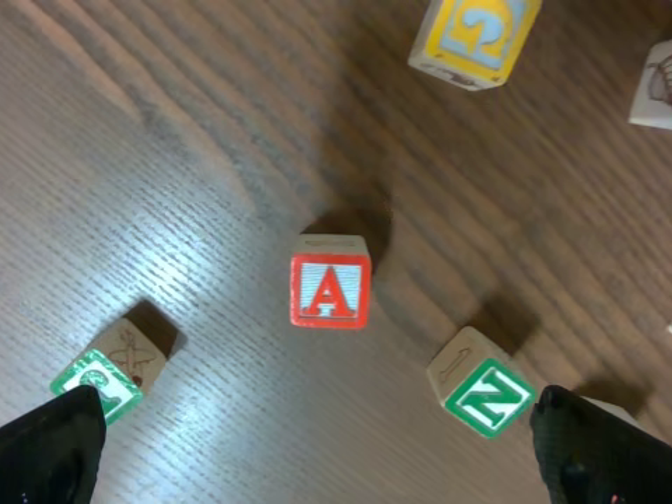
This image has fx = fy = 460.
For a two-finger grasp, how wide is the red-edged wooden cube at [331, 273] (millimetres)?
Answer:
About 30 mm, judging by the image.
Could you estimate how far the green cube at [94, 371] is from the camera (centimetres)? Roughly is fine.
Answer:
About 19 cm from the camera.
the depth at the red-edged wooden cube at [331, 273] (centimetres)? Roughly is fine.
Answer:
Close to 17 cm.
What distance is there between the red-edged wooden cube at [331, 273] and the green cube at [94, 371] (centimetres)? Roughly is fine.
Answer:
Around 11 cm.
